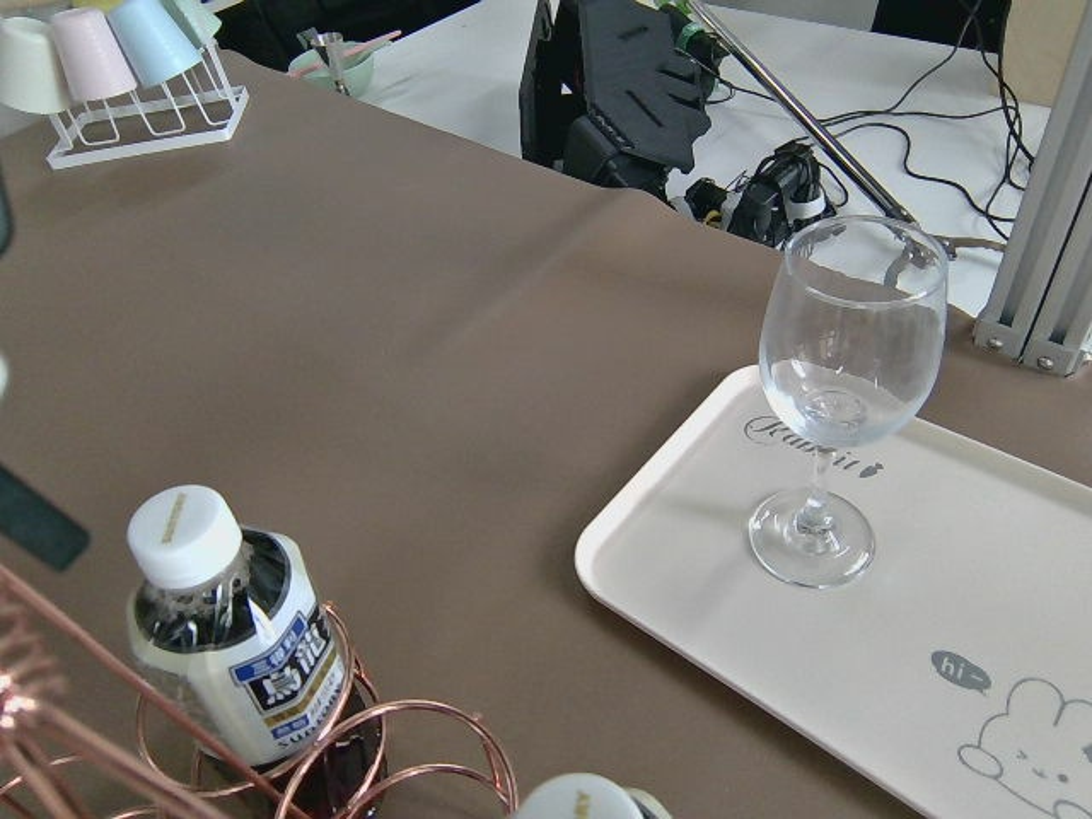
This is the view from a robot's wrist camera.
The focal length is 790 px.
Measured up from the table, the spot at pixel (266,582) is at 0.173m.
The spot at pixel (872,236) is 0.192m above the table.
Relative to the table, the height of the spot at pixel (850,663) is 0.000m.
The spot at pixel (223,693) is 0.147m above the table.
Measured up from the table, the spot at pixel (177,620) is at 0.174m.
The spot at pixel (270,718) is 0.127m above the table.
